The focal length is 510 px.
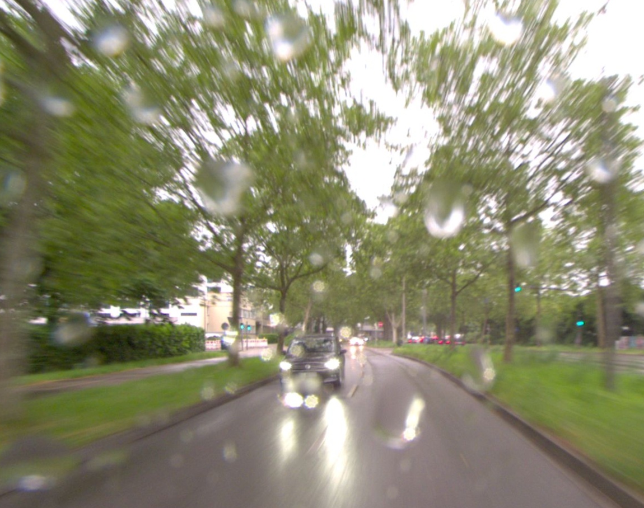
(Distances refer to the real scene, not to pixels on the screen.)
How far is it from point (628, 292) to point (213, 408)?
3743 centimetres

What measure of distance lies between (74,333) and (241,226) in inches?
486

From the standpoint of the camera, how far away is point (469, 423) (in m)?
8.06

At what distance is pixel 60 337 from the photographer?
25661 millimetres

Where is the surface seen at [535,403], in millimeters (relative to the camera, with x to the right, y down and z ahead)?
(3843, 2631, 8357)

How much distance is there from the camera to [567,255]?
128 ft

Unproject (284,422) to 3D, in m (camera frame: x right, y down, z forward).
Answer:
(-0.67, 3.29, 9.84)

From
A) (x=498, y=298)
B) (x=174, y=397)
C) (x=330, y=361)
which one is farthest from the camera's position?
(x=498, y=298)

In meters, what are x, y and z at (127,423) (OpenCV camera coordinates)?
(-3.37, 3.07, 9.53)

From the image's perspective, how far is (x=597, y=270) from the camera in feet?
129

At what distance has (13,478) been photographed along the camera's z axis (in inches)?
246

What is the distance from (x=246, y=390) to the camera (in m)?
14.6

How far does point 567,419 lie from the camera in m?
6.69

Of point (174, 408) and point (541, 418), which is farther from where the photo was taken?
point (174, 408)

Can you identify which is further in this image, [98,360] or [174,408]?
[98,360]

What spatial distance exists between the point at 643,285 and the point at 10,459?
1593 inches

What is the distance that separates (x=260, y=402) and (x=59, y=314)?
15830 millimetres

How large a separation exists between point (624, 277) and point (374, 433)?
3946cm

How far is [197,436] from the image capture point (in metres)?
8.96

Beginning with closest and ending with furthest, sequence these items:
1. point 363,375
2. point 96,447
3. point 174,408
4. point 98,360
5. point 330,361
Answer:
point 96,447 < point 174,408 < point 330,361 < point 363,375 < point 98,360

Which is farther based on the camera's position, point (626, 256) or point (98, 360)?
point (626, 256)

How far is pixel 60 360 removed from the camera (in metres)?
25.6

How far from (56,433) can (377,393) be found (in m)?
7.62
